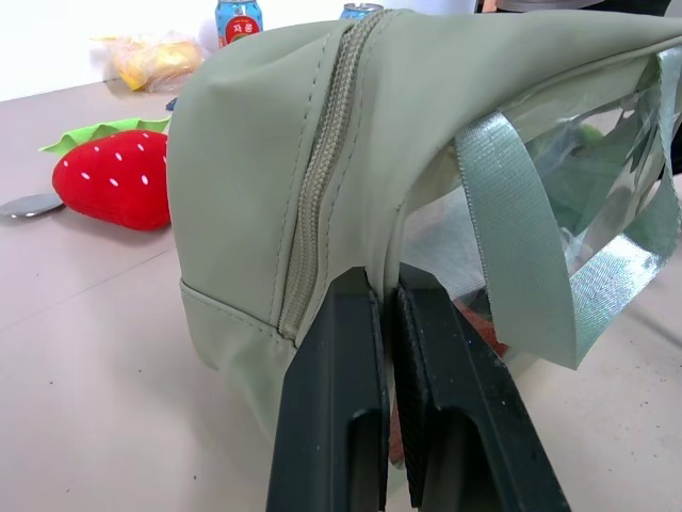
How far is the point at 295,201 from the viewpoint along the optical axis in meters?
0.108

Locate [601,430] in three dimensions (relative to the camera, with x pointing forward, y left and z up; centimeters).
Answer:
(18.4, -11.5, -7.8)

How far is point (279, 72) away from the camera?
0.344 feet

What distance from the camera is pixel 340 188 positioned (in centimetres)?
10.1

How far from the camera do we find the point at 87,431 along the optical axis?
172 mm

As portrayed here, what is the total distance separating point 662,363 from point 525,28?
204 mm

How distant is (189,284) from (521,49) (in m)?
0.116

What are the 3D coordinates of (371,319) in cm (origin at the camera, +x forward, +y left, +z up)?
(7.1, -0.5, -1.1)

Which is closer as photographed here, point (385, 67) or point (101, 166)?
point (385, 67)

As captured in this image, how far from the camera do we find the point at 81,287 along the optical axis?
24.0 centimetres

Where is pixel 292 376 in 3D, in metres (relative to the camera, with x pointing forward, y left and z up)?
(0.066, 0.008, -0.019)

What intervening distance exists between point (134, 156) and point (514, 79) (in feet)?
0.821

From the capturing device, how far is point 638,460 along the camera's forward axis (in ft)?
0.572

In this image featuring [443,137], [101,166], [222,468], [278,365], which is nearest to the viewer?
[443,137]

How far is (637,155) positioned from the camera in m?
0.151

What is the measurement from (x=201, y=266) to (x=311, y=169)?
0.174ft

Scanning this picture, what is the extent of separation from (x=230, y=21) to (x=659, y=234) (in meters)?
0.546

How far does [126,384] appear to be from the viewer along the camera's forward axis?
191 mm

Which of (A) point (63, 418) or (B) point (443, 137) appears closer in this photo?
(B) point (443, 137)

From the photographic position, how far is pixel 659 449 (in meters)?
0.178

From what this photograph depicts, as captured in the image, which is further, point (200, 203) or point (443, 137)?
point (200, 203)

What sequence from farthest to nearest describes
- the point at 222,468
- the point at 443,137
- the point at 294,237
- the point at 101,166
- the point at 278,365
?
1. the point at 101,166
2. the point at 222,468
3. the point at 278,365
4. the point at 294,237
5. the point at 443,137

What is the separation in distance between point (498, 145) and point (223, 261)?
83mm
